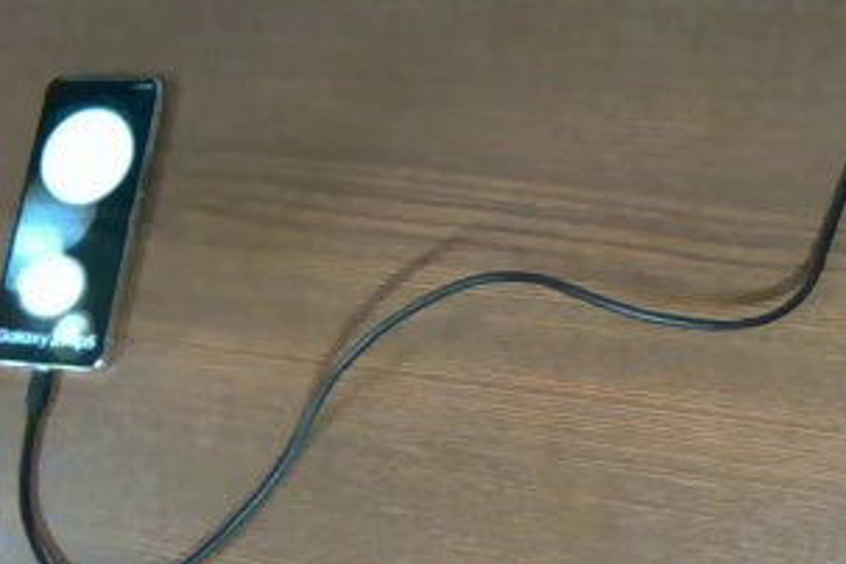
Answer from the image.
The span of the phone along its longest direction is 0.165 m.
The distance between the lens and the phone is 0.481 m.
